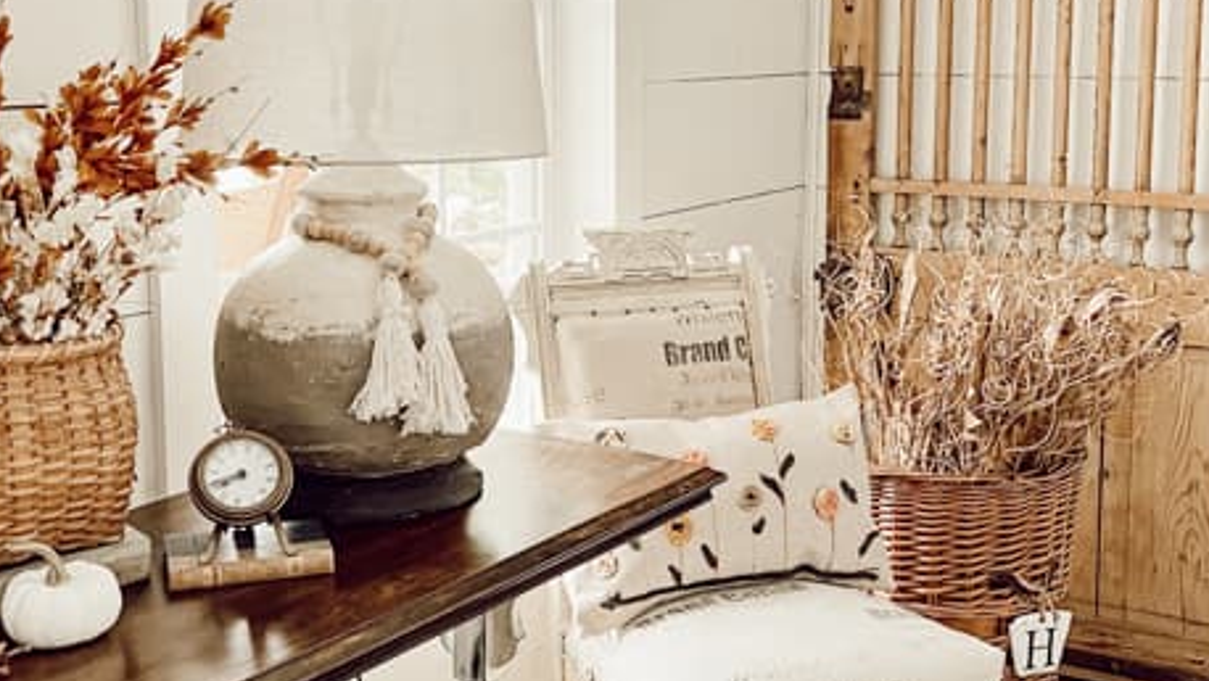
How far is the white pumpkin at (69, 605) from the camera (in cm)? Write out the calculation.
Endpoints: (0, 602), (123, 602)
Physical size ≈ 10.1 cm
Size in pixels = 123 - 0 = 123 px
Focal length ≈ 1650 px
Distance = focal length · physical size / size in pixels = 1650 · 10.1 / 123 = 135.5 cm
